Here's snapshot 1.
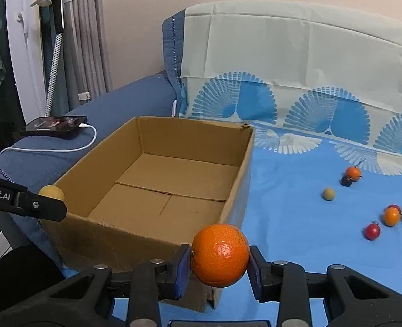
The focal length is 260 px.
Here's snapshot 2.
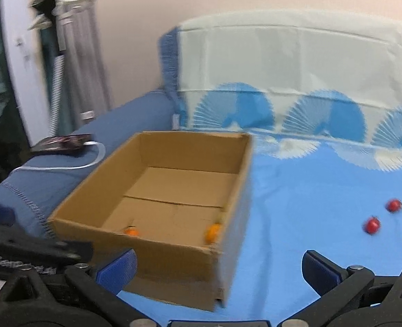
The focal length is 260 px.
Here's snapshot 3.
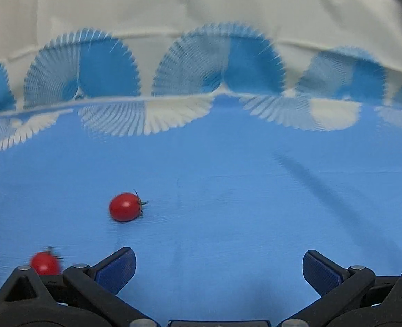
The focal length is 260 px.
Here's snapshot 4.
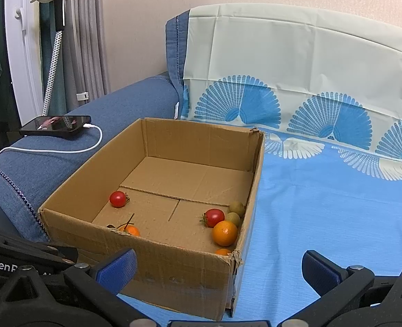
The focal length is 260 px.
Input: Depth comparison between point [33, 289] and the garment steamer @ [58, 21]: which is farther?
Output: The garment steamer @ [58, 21]
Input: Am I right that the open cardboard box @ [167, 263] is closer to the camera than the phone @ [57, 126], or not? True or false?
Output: True
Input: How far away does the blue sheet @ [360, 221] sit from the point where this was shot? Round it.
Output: 0.45 m
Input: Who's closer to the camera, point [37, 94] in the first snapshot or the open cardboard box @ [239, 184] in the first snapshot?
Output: The open cardboard box @ [239, 184] in the first snapshot
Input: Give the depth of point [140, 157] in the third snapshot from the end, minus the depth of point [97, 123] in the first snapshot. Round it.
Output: 0.10 m
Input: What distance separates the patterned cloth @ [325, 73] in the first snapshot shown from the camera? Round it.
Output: 0.67 m
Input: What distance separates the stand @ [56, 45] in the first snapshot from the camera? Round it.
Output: 0.76 m
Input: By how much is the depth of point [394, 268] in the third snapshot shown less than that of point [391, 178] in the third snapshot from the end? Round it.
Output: 0.37 m
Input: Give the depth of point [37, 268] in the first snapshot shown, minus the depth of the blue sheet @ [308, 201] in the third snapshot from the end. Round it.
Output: -0.21 m
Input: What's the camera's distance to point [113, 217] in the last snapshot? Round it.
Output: 0.45 m
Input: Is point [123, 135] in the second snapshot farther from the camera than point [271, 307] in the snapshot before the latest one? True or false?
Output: True
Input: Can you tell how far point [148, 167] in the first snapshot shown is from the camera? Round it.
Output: 0.59 m
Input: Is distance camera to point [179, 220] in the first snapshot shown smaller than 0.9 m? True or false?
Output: True
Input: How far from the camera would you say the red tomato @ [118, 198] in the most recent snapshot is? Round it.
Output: 0.46 m
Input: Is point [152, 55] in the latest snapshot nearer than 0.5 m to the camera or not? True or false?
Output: False
